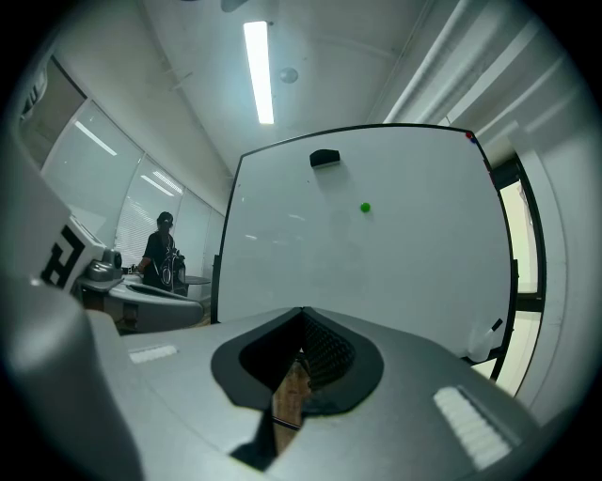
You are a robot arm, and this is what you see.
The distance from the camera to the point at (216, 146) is 2456 mm.
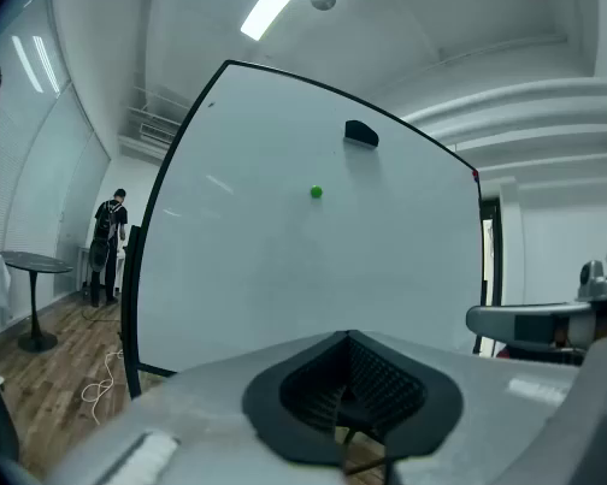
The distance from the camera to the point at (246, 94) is 442 mm.
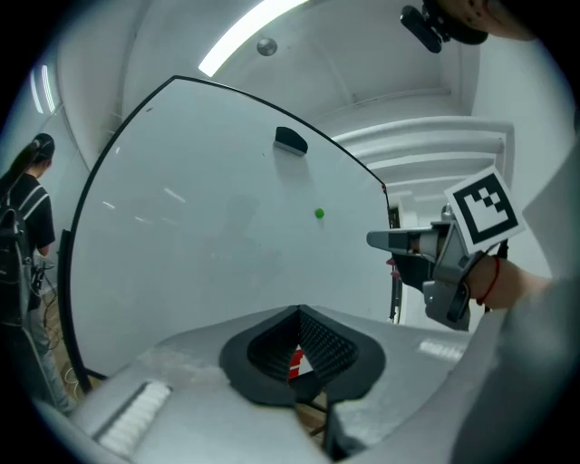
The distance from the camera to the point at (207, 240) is 246 mm.
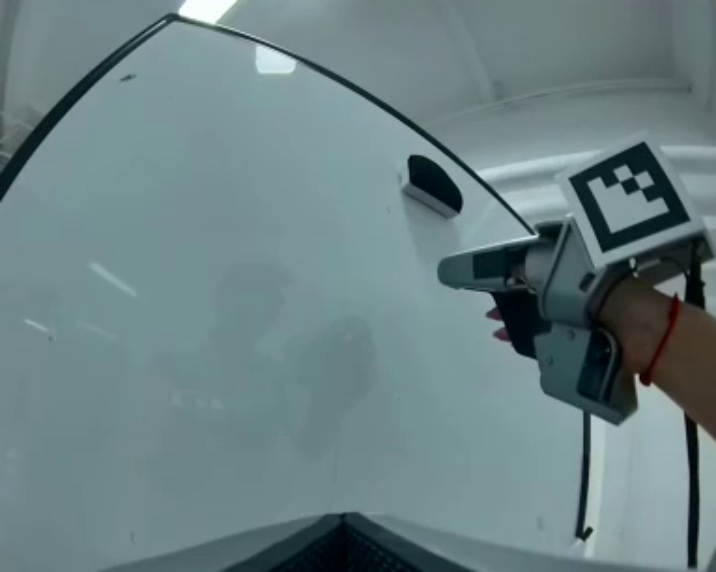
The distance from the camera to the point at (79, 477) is 110 mm.
